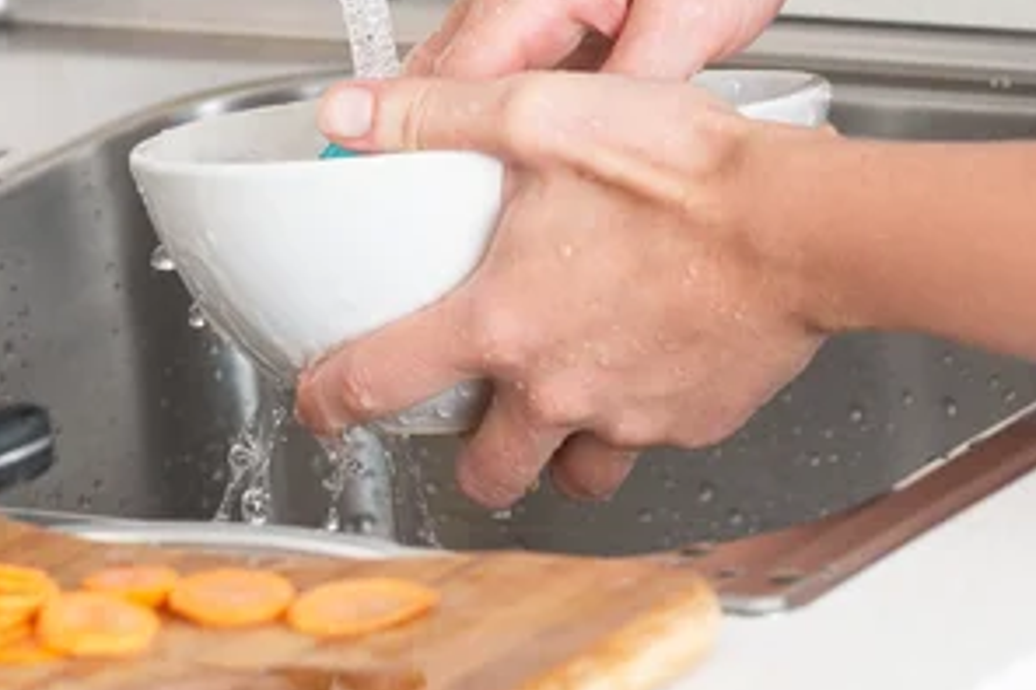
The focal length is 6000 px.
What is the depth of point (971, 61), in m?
1.483
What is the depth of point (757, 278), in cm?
125.2
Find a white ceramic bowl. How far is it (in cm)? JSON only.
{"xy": [348, 225], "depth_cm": 127.7}
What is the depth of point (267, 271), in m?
1.290
